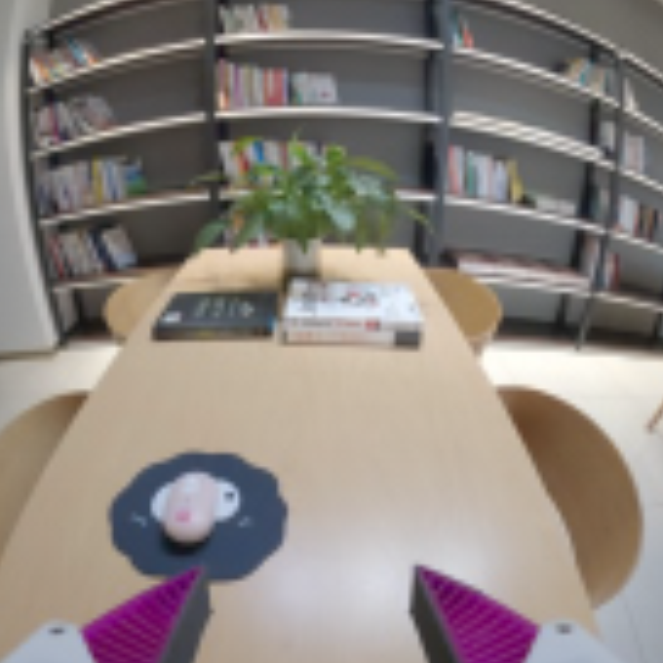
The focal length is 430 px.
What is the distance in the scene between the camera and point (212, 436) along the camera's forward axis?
57.9 centimetres

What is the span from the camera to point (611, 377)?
89.02 inches

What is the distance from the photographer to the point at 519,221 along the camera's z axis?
2.48 meters

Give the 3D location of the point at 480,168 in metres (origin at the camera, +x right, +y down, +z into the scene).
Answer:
(0.817, -0.929, 2.137)

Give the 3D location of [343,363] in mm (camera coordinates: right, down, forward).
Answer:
(22, 55, 765)

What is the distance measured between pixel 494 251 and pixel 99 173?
2.39m

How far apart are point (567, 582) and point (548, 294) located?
2.71 m

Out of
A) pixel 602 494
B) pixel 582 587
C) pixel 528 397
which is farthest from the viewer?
pixel 528 397

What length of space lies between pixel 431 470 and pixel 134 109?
243.7 cm

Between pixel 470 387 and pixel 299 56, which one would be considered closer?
pixel 470 387

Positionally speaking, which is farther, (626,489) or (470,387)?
(470,387)

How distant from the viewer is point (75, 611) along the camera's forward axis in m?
0.31

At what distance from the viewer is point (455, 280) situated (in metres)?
1.29

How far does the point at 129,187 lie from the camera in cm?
213.8

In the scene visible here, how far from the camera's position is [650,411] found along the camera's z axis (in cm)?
196.6

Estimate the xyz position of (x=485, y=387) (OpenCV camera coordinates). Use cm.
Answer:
(27.4, 9.1, 72.3)

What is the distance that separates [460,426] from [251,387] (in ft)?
1.12

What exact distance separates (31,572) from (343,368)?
0.59 metres

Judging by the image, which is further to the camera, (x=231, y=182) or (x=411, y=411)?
(x=231, y=182)

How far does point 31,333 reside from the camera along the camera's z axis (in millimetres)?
2197

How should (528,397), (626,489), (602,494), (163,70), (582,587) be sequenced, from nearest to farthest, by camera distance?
(582,587) → (626,489) → (602,494) → (528,397) → (163,70)

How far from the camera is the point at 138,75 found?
6.275 ft

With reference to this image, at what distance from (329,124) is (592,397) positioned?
208.3 cm
